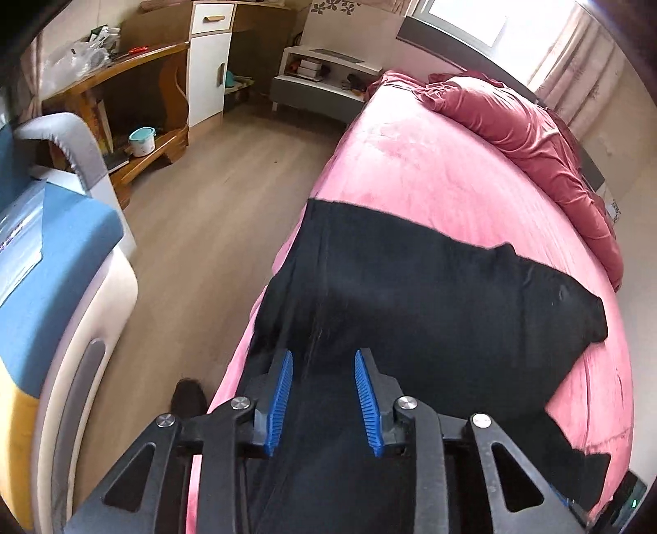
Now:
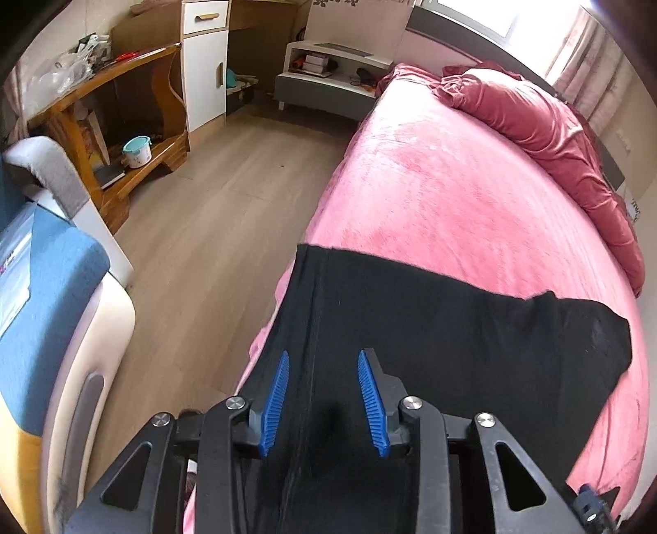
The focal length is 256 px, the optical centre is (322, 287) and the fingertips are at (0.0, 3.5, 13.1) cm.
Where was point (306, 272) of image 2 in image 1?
[314, 219]
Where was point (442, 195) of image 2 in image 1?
[418, 175]
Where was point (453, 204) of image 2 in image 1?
[427, 182]
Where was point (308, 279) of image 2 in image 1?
[316, 225]
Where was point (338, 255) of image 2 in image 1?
[339, 207]
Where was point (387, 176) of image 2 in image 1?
[374, 159]
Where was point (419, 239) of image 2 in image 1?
[398, 201]
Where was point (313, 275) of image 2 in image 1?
[320, 221]
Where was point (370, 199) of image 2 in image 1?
[361, 173]
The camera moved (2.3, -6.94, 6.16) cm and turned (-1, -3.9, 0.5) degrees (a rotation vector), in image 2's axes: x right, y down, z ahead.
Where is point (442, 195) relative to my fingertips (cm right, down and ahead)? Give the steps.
In image 1: (418, 175)
Lens distortion: too large to triangulate
Depth by eye ≈ 27.2 cm
Right of the camera ≈ 14.6 cm
Down from the camera ≈ -11.2 cm
From the fingertips = (right, down, depth) - fingertips = (14.6, -11.2, 27.2) - (0.0, 3.5, 13.1) = (14.6, -14.7, 14.1) cm
Between the fingers? no
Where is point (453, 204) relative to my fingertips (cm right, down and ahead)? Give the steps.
In image 1: (427, 182)
Lens distortion: too large to triangulate
Depth by eye ≈ 26.7 cm
Right of the camera ≈ 15.7 cm
Down from the camera ≈ -10.0 cm
From the fingertips = (right, down, depth) - fingertips = (15.7, -10.0, 26.7) - (0.0, 3.5, 13.1) = (15.7, -13.5, 13.6) cm
Between the fingers? no
